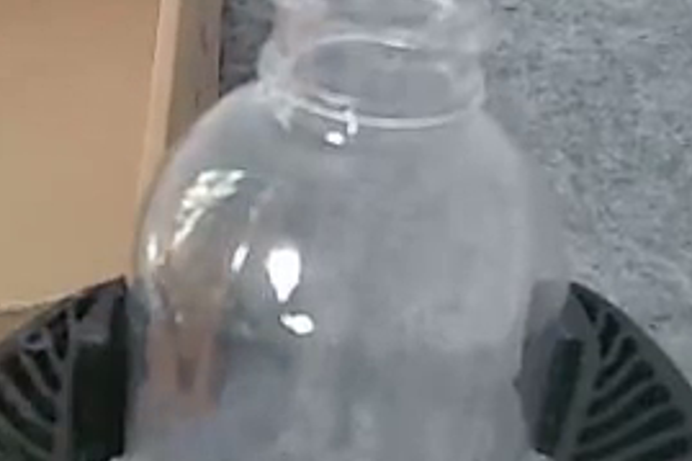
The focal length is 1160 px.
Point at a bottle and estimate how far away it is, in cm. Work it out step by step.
Location: (340, 245)
Edge pixels: (132, 302), (525, 315)
Size in the image = √((525 - 132)² + (315 - 302)²) = 393 px
Actual size ≈ 4.2 cm
Distance = focal length · actual size / size in the image = 1160 · 4.2 / 393 = 12.4 cm
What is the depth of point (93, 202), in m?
0.302
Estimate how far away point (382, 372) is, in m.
0.119
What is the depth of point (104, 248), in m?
0.292
